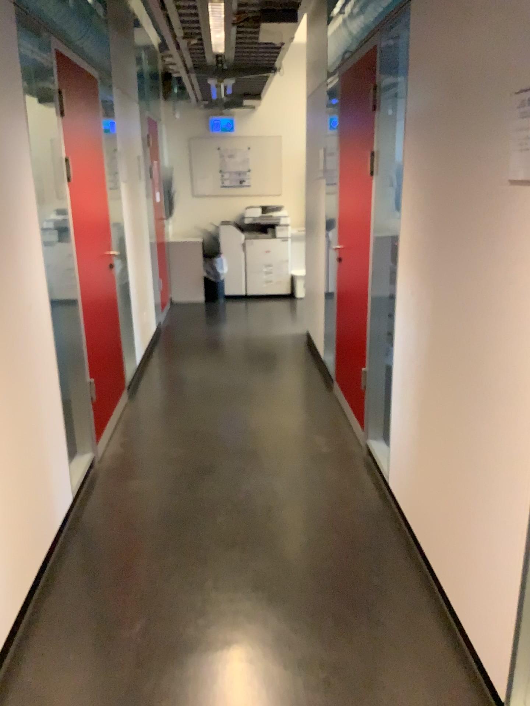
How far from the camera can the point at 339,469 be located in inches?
126

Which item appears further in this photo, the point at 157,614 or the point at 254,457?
the point at 254,457

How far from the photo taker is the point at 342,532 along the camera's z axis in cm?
262

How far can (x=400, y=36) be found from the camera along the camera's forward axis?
2484 millimetres

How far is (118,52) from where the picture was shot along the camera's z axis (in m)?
4.45

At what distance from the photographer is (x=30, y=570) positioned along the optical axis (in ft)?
7.04

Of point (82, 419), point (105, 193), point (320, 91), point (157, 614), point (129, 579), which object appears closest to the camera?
point (157, 614)

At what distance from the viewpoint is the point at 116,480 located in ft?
10.2

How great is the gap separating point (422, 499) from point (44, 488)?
4.86 feet

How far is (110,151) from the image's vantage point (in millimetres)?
3934

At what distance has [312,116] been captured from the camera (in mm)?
4730

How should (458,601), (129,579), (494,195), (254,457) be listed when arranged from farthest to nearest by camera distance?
(254,457)
(129,579)
(458,601)
(494,195)

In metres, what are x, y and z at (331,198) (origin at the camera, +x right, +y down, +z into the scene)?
(0.52, -1.13, 4.59)

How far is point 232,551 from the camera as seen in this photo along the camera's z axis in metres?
2.49

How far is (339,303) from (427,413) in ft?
4.92

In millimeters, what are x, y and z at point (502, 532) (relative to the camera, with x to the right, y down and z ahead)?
(646, 507, 1606)

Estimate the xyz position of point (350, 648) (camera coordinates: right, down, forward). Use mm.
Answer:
(290, 1012, 1981)

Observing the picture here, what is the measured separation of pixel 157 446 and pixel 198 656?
1634 millimetres

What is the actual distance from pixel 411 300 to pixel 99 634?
170 cm

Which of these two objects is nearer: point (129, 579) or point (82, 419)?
point (129, 579)

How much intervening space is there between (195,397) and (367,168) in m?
2.00

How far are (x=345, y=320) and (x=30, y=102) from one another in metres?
2.03

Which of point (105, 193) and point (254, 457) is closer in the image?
point (254, 457)
